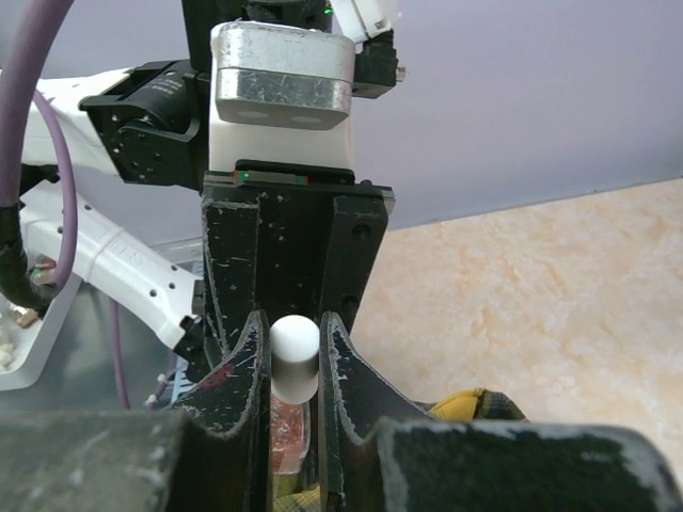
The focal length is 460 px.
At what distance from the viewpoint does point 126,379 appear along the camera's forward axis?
580 mm

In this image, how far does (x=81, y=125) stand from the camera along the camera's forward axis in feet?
0.92

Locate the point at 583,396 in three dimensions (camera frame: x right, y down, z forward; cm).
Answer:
(25.5, 14.8, 49.9)

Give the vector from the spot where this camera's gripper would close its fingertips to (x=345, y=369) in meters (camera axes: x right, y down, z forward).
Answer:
(0.014, 0.002, -0.052)

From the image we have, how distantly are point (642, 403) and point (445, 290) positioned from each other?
246 millimetres

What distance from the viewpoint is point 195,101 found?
25.4 centimetres

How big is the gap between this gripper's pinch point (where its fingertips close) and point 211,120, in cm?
8.7

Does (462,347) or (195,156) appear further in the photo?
(462,347)

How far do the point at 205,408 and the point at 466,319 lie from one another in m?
0.55

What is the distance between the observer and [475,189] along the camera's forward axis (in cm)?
78.1

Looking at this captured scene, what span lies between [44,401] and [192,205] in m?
0.35

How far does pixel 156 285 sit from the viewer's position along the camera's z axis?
43.0 centimetres

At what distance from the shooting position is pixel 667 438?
1.503 ft

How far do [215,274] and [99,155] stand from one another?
172 mm

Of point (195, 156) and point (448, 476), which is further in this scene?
point (195, 156)

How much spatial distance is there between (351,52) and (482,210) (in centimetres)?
71.6

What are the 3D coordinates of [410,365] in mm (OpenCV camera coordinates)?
(81, 130, 552)

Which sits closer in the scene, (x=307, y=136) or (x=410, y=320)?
(x=307, y=136)

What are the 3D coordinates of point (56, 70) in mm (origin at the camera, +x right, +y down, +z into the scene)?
(-361, -235, 560)

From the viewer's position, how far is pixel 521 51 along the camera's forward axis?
640 millimetres

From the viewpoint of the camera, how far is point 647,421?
0.47 meters

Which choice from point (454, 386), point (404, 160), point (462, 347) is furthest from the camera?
point (404, 160)

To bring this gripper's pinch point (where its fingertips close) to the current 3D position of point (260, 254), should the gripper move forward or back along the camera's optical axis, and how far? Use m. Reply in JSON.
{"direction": "forward", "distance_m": 0.049}

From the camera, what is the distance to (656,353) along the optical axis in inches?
20.70

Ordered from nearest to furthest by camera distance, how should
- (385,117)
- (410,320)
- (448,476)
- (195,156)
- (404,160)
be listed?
(448,476) < (195,156) < (410,320) < (385,117) < (404,160)

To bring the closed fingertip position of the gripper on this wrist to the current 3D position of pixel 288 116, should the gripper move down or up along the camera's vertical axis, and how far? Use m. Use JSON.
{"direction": "up", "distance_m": 0.068}

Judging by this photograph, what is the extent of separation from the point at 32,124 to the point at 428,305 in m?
0.48
